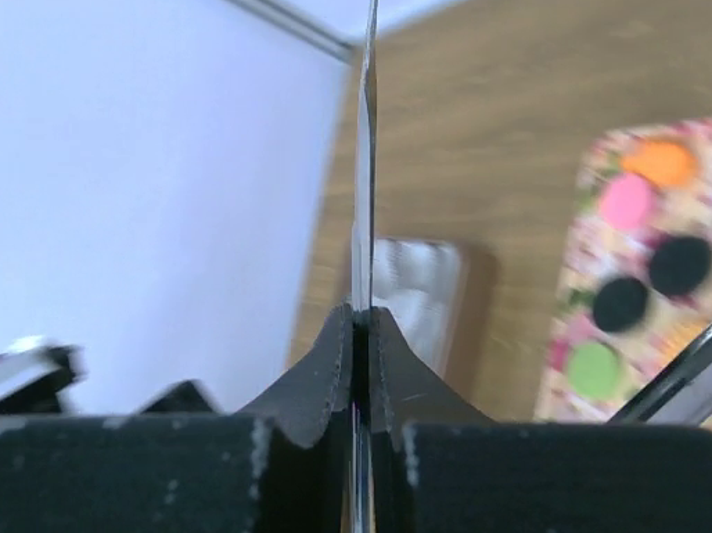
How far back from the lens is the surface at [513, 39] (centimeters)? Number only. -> 62.2
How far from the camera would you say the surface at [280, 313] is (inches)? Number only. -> 32.9
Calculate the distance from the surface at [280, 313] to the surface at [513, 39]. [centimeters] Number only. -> 49.5
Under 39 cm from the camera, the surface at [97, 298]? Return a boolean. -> False
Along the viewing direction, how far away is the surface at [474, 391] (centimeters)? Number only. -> 52.5
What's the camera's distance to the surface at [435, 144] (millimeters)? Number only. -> 683
